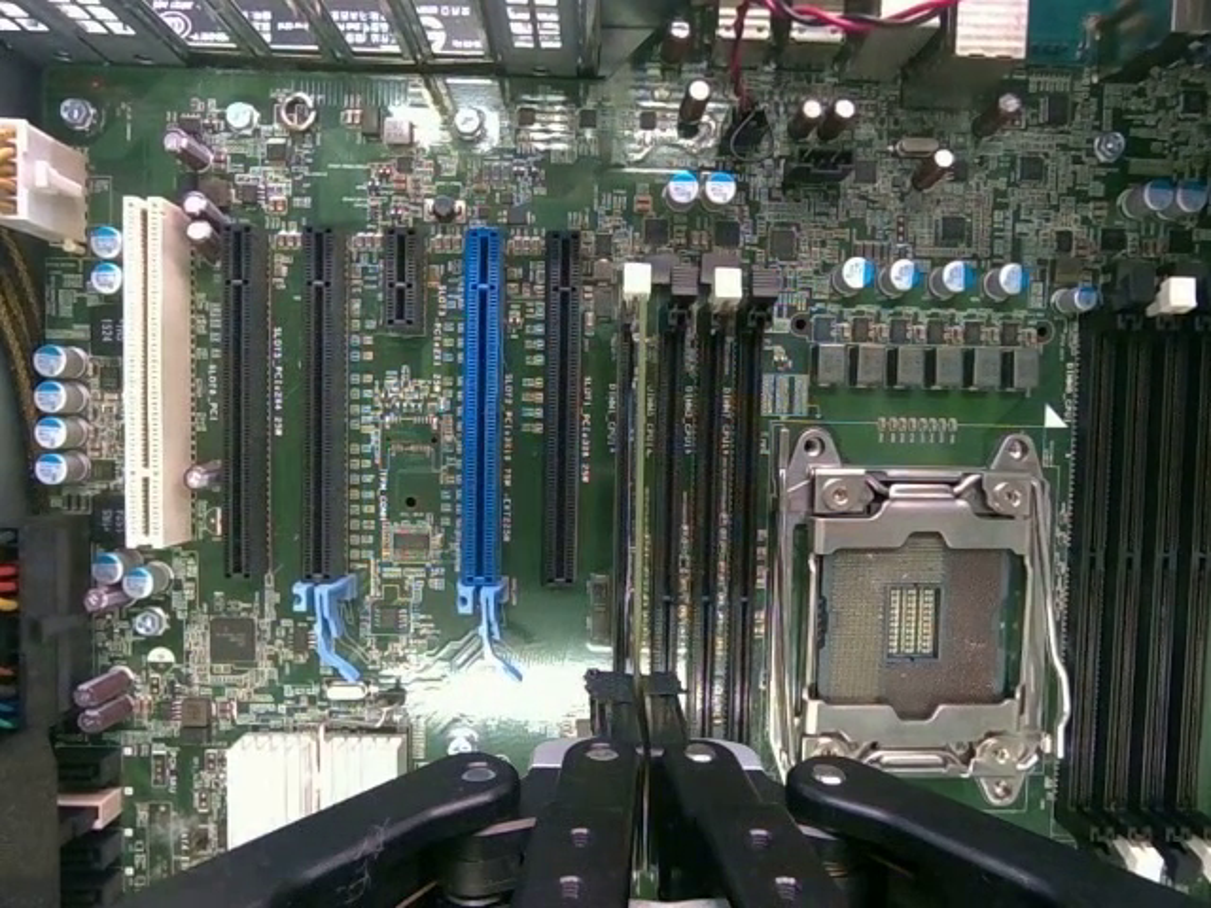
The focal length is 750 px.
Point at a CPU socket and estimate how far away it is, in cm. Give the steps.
Pixel: (914, 634)
Edge pixels: (915, 773), (926, 469)
Apparent size = √((926 − 915)² + (773 − 469)²) = 304 px
Real size ≈ 8.4 cm
Depth = focal length × real size ÷ apparent size = 750 × 8.4 ÷ 304 = 20.7 cm
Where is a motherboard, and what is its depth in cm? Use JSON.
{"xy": [464, 396], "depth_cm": 19.6}
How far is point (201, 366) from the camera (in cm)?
19.7
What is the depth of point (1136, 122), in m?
0.20
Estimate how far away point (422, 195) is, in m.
0.20
